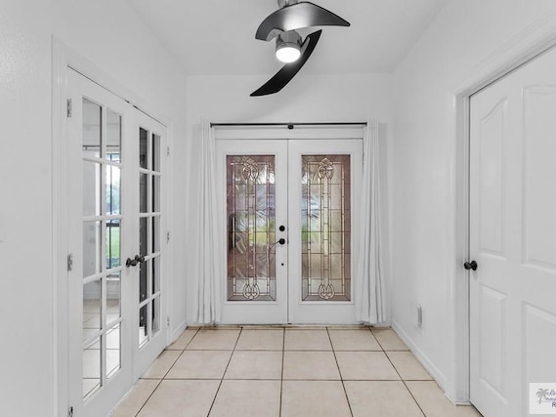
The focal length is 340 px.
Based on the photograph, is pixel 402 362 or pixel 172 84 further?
pixel 172 84

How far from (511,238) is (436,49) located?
1.52 m

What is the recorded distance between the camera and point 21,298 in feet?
4.75

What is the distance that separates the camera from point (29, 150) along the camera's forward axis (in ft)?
4.88

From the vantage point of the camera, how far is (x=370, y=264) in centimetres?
339

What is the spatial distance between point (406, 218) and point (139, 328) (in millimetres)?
2453

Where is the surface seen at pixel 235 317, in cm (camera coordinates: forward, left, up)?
(360, 45, -117)

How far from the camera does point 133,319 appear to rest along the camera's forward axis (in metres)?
2.40

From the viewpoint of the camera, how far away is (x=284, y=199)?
3.57m

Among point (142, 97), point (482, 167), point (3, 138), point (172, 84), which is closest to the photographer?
point (3, 138)

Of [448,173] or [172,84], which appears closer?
[448,173]

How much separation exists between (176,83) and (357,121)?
1842 mm

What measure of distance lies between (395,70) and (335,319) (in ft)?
8.72

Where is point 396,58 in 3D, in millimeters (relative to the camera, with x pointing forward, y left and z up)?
(3137, -1122, 1425)

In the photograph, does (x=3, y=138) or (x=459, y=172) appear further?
(x=459, y=172)

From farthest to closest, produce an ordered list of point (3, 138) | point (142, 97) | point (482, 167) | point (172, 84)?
1. point (172, 84)
2. point (142, 97)
3. point (482, 167)
4. point (3, 138)

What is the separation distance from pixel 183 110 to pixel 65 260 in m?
2.20

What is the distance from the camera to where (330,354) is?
2861 millimetres

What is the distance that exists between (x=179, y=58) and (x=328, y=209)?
2085 mm

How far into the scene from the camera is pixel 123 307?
2281 mm

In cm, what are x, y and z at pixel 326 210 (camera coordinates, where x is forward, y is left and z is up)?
(358, -53, -2)

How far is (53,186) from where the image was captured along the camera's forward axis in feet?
5.33

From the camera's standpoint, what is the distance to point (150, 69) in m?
2.70
